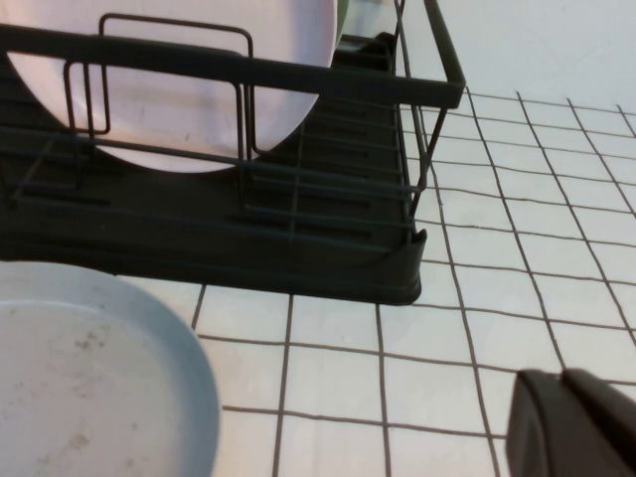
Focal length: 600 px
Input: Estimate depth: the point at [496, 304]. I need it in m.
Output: ~0.32 metres
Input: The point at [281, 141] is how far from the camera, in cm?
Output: ~37 centimetres
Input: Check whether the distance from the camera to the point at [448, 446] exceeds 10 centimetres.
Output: Yes
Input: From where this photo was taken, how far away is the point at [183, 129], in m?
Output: ~0.37 metres
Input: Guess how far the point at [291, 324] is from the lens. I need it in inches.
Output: ~11 inches
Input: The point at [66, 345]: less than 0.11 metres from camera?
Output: No
